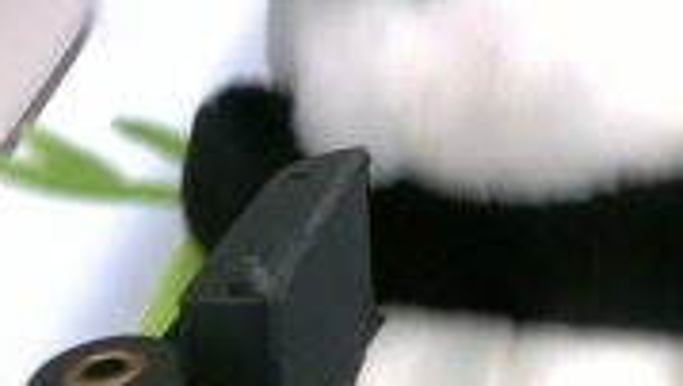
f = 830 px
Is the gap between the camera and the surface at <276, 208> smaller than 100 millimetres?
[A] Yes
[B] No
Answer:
A
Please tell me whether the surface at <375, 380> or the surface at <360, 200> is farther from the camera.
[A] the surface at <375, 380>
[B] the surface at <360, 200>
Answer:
A
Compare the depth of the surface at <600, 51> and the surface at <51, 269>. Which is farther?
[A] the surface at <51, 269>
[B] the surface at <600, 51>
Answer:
A
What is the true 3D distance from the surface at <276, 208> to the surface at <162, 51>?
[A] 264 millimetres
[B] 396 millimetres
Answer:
A
